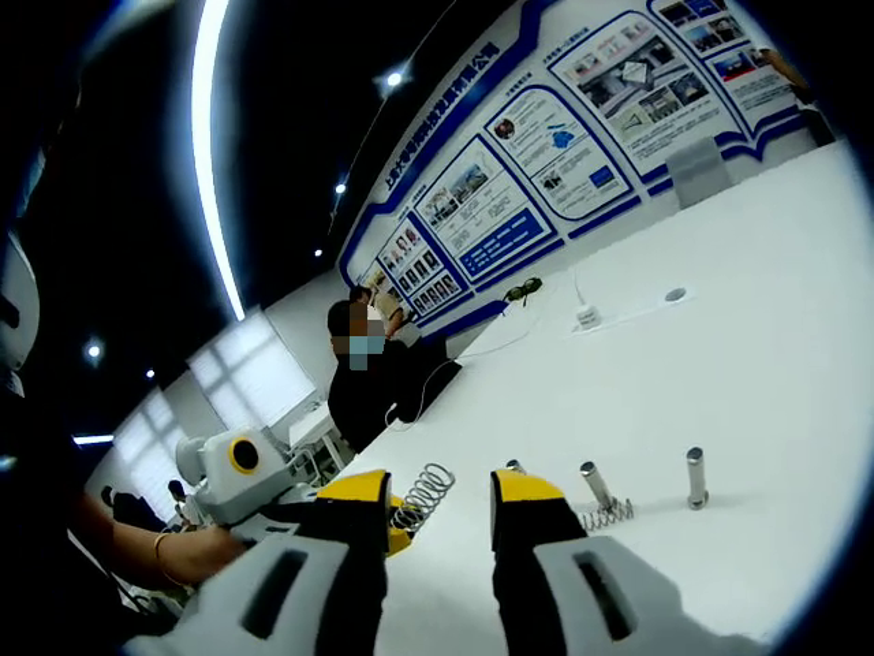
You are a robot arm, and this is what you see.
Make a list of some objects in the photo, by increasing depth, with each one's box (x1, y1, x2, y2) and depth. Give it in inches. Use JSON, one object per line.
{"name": "metal pin", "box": [580, 461, 615, 510], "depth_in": 6.5}
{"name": "metal spring", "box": [578, 497, 634, 533], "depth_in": 6.7}
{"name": "white power adapter", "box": [576, 305, 601, 331], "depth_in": 18.3}
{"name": "sunglasses", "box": [504, 277, 544, 306], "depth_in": 44.0}

